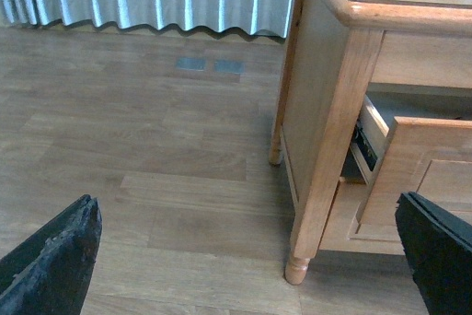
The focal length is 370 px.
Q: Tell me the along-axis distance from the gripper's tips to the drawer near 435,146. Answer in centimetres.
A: 23.0 cm
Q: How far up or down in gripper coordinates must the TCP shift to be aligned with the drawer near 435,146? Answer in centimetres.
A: 12.3 cm down
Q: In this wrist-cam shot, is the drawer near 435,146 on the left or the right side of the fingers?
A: right
